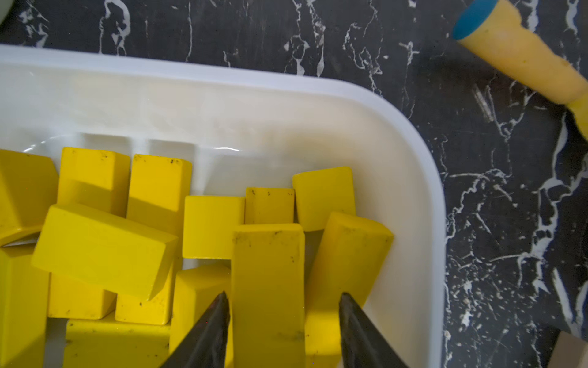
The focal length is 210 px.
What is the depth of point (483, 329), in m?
0.151
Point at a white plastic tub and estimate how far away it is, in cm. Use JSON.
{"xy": [258, 127], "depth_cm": 11.0}
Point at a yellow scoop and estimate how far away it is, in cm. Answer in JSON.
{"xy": [488, 29], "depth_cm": 12.3}
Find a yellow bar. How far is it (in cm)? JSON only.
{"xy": [160, 175], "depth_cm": 12.0}
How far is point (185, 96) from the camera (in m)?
0.087
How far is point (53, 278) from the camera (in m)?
0.114
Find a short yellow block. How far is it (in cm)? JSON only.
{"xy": [268, 256], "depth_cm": 8.5}
